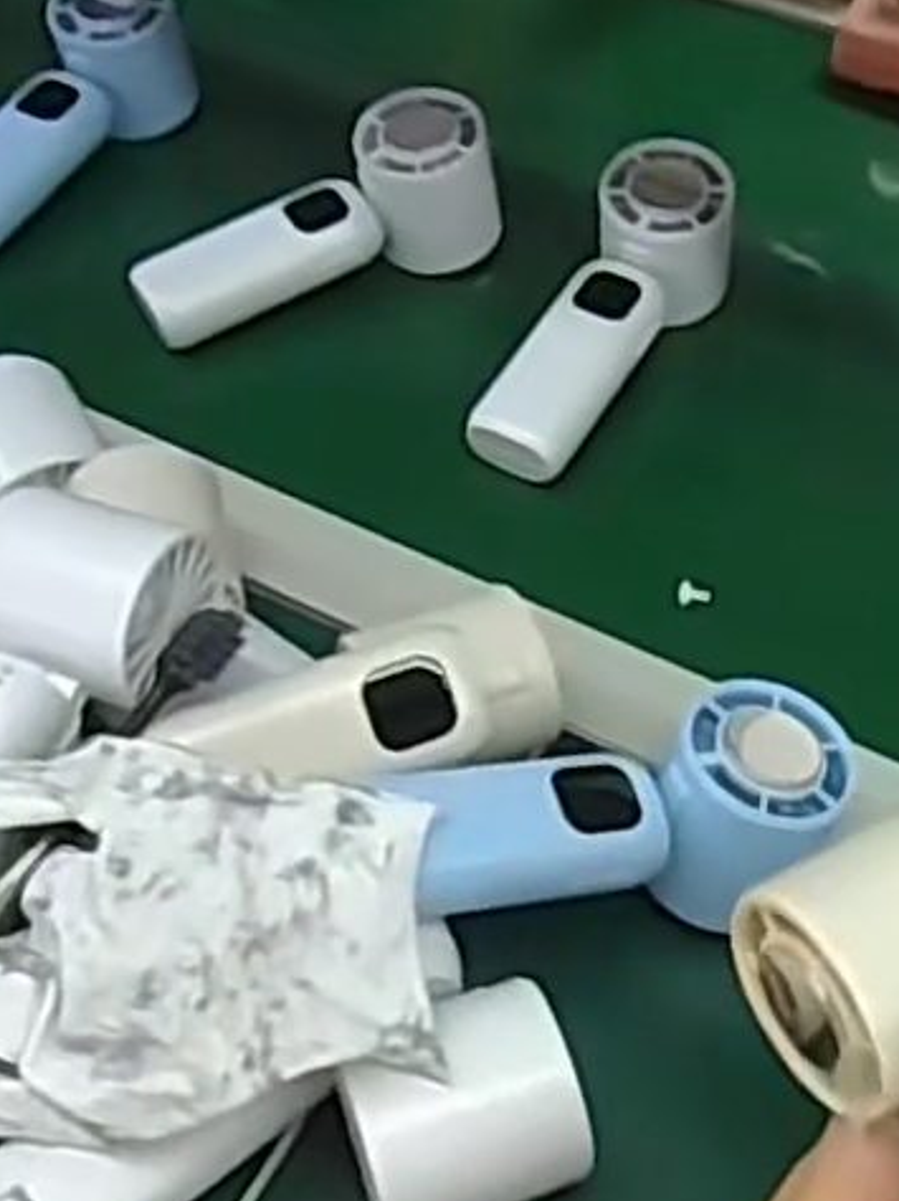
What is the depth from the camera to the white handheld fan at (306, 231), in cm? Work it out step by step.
Opposite edges: (129, 273), (496, 170)
Physical span parallel to the image plane ≈ 15.8 cm
Span in the image = √((496 - 129)² + (273 - 170)²) = 381 px
Focal length ≈ 1580 px
Distance from the camera = focal length · physical span / span in the image = 1580 · 15.8 / 381 = 65.5 cm
